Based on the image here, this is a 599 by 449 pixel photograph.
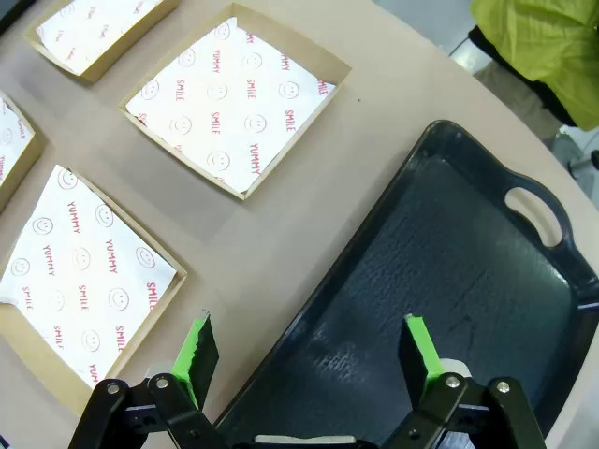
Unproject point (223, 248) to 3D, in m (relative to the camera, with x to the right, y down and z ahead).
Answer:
(-0.058, 0.012, 0.250)

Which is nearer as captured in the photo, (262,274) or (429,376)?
(429,376)

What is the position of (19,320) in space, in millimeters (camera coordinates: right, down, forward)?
(-241, 76, 212)

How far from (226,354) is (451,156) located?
25.5 cm

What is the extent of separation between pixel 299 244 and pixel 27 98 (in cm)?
31.4

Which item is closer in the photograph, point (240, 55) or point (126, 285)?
point (126, 285)

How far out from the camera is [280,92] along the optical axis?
0.908ft

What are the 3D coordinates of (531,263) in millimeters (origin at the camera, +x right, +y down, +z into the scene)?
(228, 31, 281)

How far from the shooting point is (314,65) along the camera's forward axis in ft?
0.922

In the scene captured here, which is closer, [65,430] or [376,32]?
[65,430]

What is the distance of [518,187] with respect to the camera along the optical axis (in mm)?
268

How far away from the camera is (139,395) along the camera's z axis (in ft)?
0.291

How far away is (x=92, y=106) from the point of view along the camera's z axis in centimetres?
25.3

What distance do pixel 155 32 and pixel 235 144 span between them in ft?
0.511

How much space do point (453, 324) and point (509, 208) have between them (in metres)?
0.126

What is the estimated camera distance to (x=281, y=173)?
0.265 m

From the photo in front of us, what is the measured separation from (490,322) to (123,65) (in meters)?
0.413

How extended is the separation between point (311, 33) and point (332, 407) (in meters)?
0.334

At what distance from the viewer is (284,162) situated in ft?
0.877

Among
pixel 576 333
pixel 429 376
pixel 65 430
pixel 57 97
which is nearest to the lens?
pixel 429 376

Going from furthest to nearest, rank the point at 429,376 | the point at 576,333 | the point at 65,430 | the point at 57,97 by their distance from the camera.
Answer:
1. the point at 576,333
2. the point at 57,97
3. the point at 65,430
4. the point at 429,376

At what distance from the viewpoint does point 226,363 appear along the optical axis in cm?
23.6

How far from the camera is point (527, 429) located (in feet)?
0.213
